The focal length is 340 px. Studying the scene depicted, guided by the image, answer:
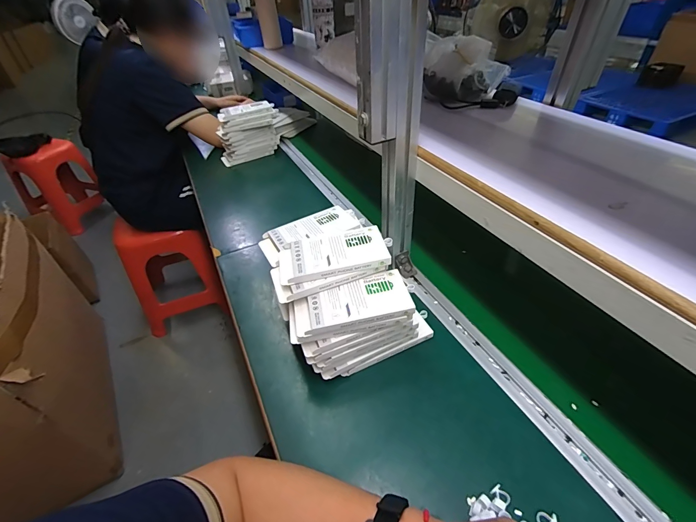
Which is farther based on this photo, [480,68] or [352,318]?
[480,68]

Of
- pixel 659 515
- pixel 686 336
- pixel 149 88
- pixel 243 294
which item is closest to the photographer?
pixel 686 336

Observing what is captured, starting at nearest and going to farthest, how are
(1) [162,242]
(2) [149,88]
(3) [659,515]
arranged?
(3) [659,515]
(2) [149,88]
(1) [162,242]

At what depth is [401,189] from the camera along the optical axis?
21.07 inches

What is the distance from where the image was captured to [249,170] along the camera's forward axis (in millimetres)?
1042

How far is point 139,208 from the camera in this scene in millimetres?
1182

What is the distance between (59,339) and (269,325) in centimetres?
70.8

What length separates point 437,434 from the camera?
1.354ft

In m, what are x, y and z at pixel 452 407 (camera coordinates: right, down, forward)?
(0.136, 0.190, 0.436)

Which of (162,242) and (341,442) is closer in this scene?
(341,442)

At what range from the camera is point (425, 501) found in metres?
0.361

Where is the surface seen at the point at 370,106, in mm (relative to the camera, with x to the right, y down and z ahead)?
(29, -201, 437)

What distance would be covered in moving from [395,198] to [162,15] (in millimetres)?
1039

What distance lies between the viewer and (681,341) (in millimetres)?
278

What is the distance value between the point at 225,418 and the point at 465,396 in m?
1.061

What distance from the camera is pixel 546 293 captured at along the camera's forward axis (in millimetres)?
669

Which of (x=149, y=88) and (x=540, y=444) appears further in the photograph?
(x=149, y=88)

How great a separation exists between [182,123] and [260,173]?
0.263 m

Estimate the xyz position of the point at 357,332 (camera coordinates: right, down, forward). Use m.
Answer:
(0.013, 0.091, 0.432)

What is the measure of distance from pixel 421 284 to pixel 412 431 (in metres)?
0.263

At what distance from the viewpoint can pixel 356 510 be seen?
0.309 metres

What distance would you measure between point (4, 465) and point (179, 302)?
0.684 m

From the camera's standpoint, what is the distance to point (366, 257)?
45.7 centimetres
